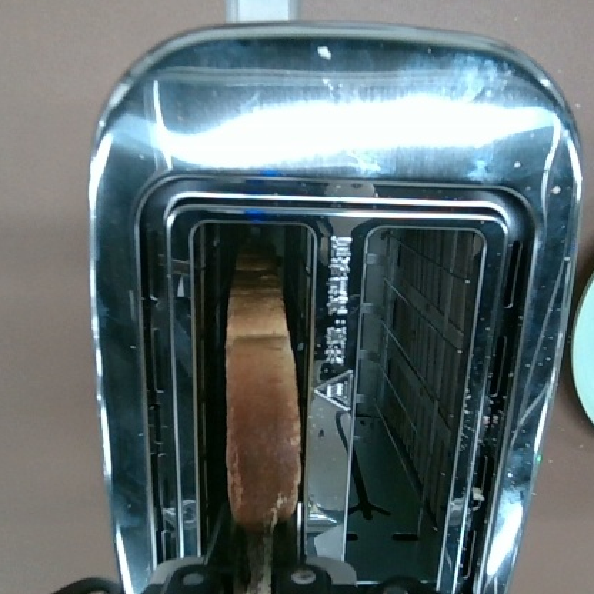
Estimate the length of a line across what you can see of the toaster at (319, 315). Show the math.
True size ≈ 15.1 cm
Edge pixels: (91, 302), (565, 331)
Size in pixels = √((565 - 91)² + (331 - 302)²) = 475 px
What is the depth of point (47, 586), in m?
0.417
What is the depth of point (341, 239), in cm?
16.5
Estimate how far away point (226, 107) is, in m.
0.151
